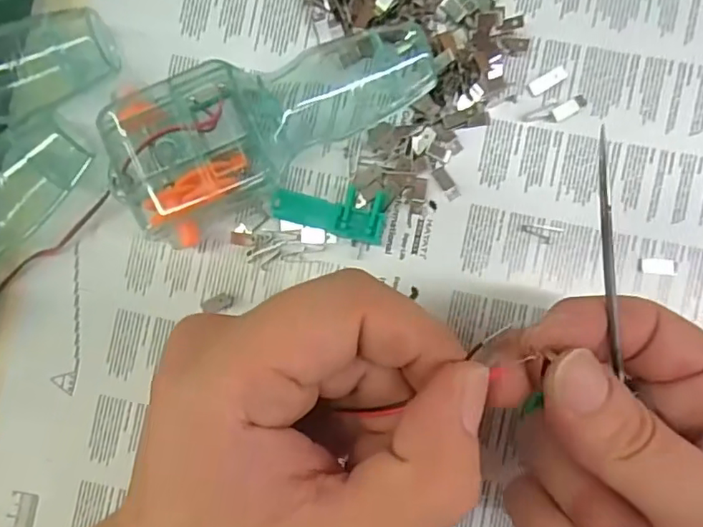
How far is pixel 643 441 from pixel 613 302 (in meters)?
0.037

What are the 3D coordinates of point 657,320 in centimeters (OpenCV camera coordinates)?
(9.0, 1.7, 16.6)

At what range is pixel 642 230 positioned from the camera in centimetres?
22.1

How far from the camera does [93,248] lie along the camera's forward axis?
0.229 metres

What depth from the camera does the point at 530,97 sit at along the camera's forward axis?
22.5 cm

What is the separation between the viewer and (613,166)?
0.223 meters

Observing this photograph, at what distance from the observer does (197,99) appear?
0.205 meters

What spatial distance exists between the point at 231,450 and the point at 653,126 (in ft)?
0.649

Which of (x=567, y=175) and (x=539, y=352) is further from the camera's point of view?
(x=567, y=175)

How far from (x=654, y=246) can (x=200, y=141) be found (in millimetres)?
178

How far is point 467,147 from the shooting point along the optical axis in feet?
0.739

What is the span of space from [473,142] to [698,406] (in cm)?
12.0

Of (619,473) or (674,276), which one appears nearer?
(619,473)

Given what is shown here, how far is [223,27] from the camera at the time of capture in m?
0.229

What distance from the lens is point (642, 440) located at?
0.142 metres

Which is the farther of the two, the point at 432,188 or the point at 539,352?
the point at 432,188

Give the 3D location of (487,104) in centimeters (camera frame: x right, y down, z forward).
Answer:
(5.4, -6.3, 22.5)

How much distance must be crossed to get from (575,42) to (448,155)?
0.068m

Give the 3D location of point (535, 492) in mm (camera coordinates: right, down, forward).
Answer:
(56, 70, 172)

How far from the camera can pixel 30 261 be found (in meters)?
0.226
